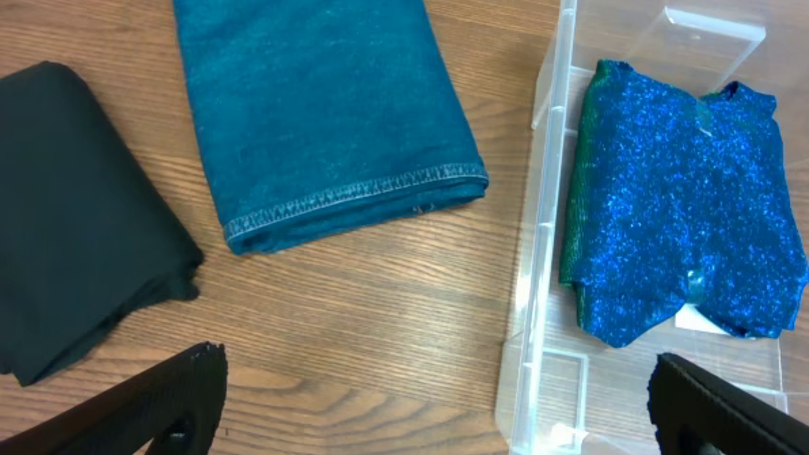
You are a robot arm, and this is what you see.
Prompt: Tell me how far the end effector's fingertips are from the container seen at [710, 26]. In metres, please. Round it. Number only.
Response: 0.41

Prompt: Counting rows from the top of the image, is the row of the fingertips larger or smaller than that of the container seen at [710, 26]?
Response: larger

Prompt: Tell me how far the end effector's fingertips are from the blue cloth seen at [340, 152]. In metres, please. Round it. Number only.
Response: 0.27

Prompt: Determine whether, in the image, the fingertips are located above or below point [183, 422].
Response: above

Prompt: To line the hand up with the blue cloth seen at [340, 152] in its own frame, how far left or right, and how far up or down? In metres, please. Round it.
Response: 0.07 left and 0.04 down

